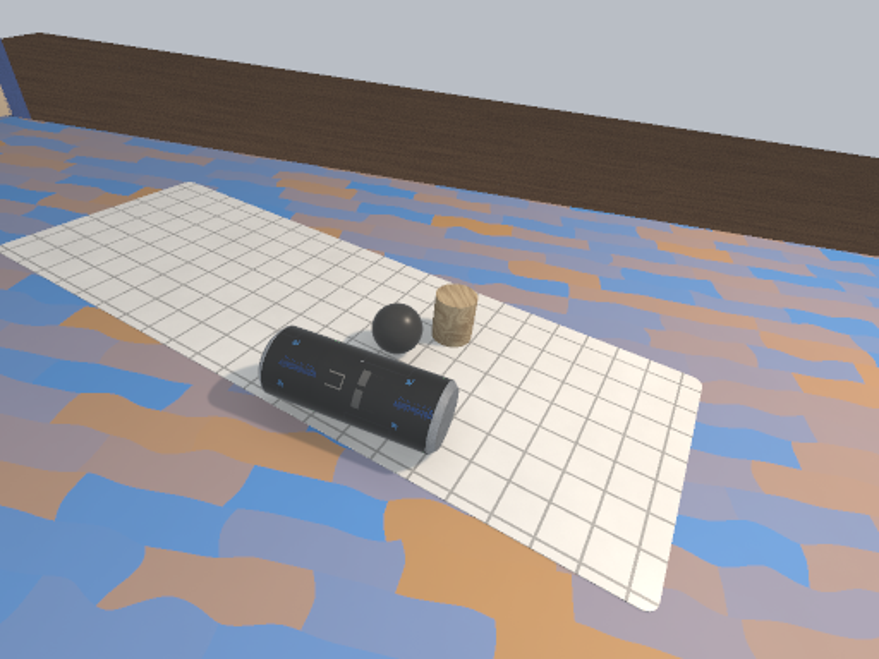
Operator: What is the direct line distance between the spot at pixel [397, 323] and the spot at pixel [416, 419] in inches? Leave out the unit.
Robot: 4
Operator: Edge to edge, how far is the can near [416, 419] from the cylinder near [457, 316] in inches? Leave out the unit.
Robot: 3
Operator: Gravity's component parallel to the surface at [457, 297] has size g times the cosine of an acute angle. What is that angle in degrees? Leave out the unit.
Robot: 89
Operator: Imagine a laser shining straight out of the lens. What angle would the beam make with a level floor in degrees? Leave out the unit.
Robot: 38
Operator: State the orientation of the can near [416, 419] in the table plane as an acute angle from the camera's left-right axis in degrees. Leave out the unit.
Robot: 21
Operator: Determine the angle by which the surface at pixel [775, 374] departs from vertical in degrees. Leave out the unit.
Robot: 90
